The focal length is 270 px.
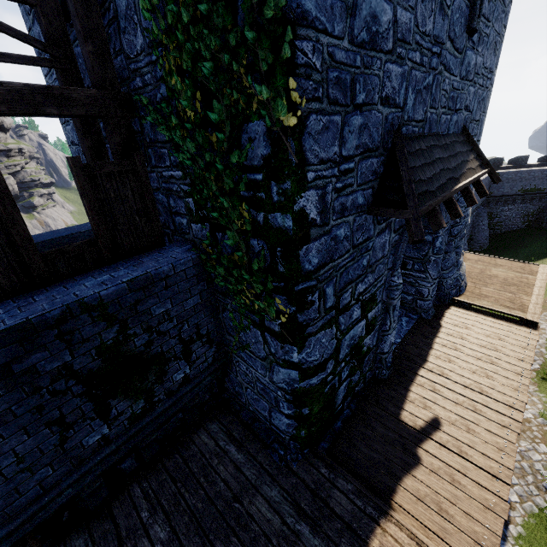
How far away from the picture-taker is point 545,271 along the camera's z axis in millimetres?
11227

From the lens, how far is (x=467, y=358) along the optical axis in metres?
7.55

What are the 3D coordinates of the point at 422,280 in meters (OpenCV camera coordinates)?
(4.84, 0.24, 8.87)

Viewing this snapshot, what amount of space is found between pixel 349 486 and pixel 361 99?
6.26 meters

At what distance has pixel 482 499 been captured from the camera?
4.68m

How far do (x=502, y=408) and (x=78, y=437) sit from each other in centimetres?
831

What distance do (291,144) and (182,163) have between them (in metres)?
2.34

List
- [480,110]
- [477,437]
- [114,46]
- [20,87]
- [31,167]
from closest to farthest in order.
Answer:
[20,87] → [114,46] → [477,437] → [480,110] → [31,167]

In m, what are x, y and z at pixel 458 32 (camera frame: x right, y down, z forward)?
(3.67, -4.77, 5.42)

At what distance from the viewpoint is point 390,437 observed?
5754 millimetres

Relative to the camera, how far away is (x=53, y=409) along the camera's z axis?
3.64m

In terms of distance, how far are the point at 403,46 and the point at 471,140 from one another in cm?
480

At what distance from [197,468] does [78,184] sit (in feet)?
18.0

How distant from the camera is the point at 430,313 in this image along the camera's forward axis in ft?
30.2

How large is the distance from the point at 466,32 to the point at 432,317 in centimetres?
758

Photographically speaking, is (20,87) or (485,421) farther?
(485,421)

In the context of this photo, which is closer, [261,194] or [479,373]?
[261,194]

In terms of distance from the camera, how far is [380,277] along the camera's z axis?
19.0 feet

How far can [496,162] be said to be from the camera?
33.6m

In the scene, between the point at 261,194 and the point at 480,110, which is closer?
the point at 261,194

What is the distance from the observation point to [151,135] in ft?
16.1

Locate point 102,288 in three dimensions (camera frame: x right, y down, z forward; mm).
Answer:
(-2409, 211, 3863)

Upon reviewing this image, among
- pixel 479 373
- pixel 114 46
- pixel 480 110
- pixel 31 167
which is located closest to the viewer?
pixel 114 46
